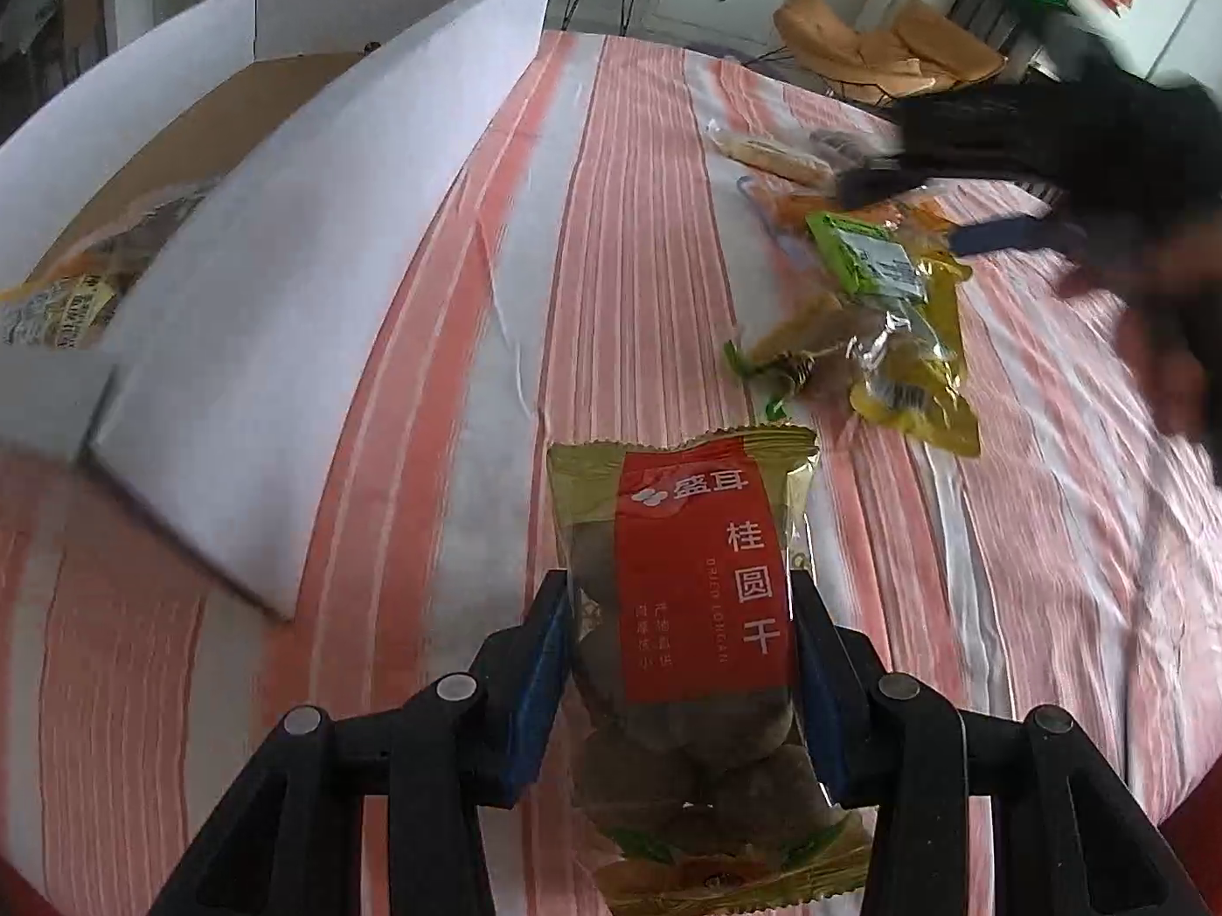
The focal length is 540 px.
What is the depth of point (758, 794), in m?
0.083
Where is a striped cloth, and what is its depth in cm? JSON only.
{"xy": [572, 294], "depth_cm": 21.8}
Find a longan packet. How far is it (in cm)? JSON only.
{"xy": [704, 807], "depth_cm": 8.5}
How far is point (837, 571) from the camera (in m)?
0.181
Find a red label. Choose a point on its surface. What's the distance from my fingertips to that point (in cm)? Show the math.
Where the fingertips would meet: at (674, 588), depth ≈ 13.1 cm
Red label: at (704, 581), depth ≈ 9.8 cm
Ahead = object depth - fingertip depth = 9.8 - 13.1 = -3.3 cm
Right of the fingertips ≈ 0.6 cm
Down from the fingertips ≈ -1.0 cm
Distance = √(ahead² + right² + down²) = √((-3.3)² + 0.6² + (-1.0)²) = 3.5 cm
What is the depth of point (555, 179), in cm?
26.3
